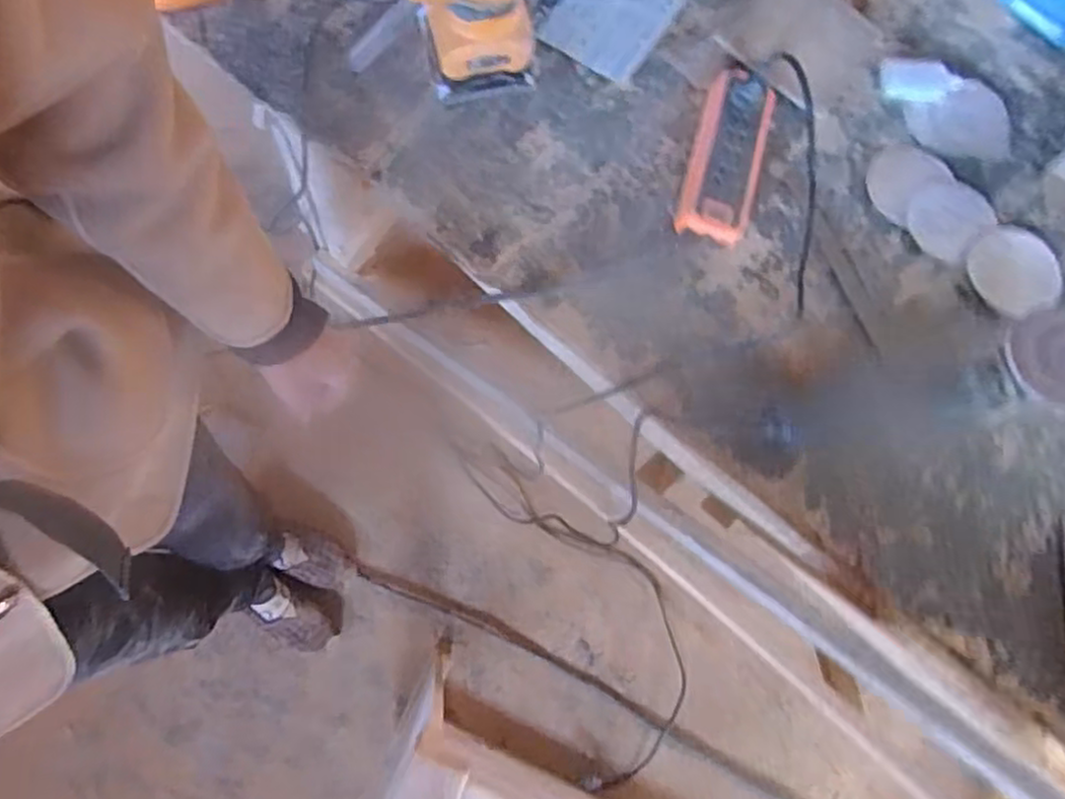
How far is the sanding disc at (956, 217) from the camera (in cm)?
76.0
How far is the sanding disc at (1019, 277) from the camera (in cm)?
73.0
